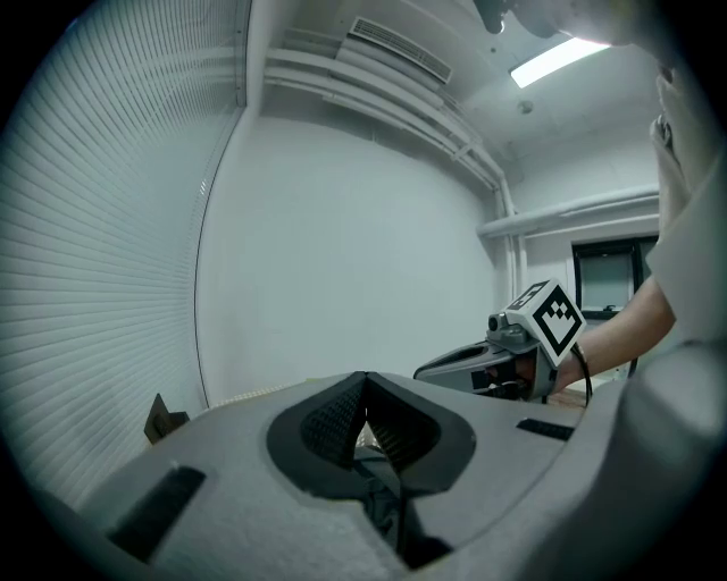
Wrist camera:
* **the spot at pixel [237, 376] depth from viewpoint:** 3.0 feet
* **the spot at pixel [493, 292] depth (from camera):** 7.0 feet
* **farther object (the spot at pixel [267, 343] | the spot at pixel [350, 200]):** the spot at pixel [350, 200]
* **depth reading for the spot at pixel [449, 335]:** 5.6 feet
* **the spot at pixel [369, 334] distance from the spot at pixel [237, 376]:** 3.3 feet
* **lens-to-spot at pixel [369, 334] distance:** 4.4 feet
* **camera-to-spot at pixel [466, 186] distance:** 6.4 feet
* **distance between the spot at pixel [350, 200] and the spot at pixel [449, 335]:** 5.4 feet
